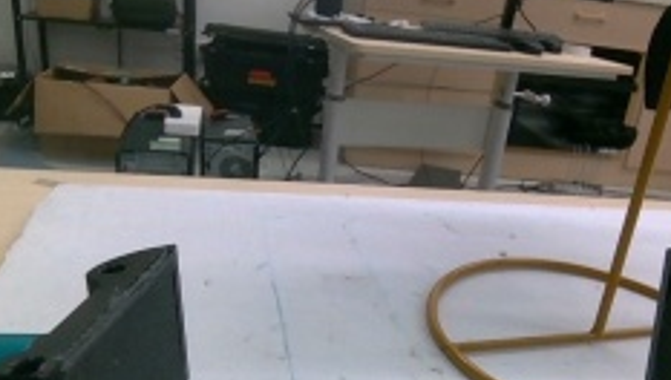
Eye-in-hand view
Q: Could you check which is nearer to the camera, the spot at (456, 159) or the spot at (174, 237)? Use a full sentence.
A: Comparing how far the spot at (456, 159) and the spot at (174, 237) are from the camera, the nearer is the spot at (174, 237).
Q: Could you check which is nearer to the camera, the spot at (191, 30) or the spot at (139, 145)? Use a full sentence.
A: Comparing how far the spot at (191, 30) and the spot at (139, 145) are from the camera, the nearer is the spot at (139, 145).
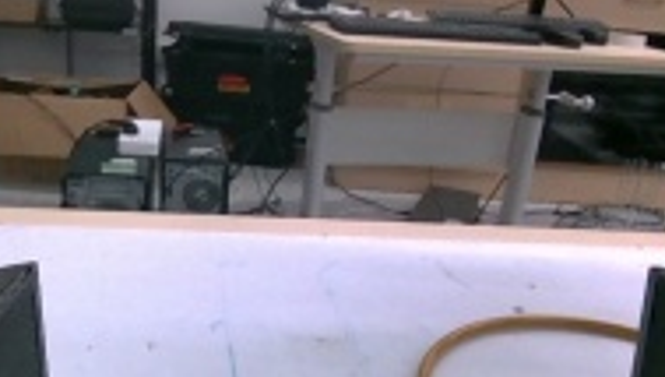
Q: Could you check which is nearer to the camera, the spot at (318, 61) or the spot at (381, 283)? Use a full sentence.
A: Comparing how far the spot at (318, 61) and the spot at (381, 283) are from the camera, the nearer is the spot at (381, 283).
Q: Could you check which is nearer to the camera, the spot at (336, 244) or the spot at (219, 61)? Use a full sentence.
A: Comparing how far the spot at (336, 244) and the spot at (219, 61) are from the camera, the nearer is the spot at (336, 244).
